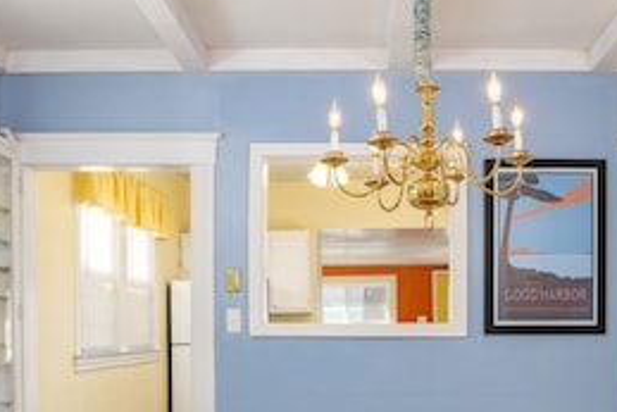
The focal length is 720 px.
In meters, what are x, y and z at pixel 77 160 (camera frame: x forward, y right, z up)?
(3.76, -1.06, 0.19)

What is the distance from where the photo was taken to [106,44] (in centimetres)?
369

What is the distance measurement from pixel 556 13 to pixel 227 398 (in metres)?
2.29

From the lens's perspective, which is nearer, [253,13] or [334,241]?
[253,13]

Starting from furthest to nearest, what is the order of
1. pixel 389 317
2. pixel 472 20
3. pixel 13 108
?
pixel 389 317 → pixel 13 108 → pixel 472 20

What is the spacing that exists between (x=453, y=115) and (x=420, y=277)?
1641 mm

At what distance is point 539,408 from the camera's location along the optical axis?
3211mm

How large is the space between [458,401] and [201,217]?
4.98ft

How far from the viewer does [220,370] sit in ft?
11.4

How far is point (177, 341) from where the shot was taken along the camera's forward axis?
6207 mm

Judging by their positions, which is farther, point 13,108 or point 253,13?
point 13,108

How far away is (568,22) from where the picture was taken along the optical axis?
3126 millimetres

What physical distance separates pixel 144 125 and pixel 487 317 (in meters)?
1.89

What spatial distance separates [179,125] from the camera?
12.2ft

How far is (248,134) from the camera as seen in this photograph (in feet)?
12.0

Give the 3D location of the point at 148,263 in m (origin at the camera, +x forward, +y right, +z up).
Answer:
(5.83, -1.18, -0.47)

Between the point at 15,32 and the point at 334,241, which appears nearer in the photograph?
the point at 15,32

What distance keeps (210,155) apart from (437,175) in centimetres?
180

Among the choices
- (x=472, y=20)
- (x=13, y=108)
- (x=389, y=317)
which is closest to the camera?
(x=472, y=20)

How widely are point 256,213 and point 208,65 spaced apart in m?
0.73

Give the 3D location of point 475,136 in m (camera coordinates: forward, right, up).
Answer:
(3.48, 0.82, 0.33)

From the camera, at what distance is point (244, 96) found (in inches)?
145

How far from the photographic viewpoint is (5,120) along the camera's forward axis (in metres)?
3.87
